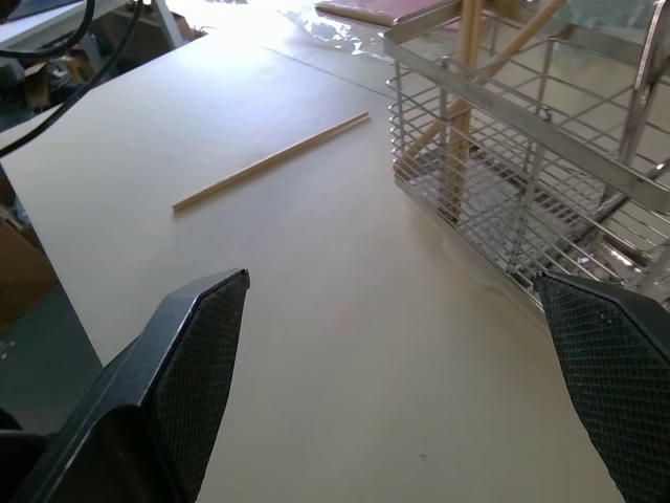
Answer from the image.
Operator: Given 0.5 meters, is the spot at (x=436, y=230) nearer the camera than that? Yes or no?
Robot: Yes
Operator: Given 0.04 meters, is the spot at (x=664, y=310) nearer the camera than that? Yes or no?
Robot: No
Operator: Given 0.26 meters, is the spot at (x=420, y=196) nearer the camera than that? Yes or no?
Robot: No
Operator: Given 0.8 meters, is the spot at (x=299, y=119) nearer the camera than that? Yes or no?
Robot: Yes
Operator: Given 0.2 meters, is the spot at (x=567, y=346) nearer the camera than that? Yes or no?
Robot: Yes
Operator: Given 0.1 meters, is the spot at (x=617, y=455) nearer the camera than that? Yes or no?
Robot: Yes
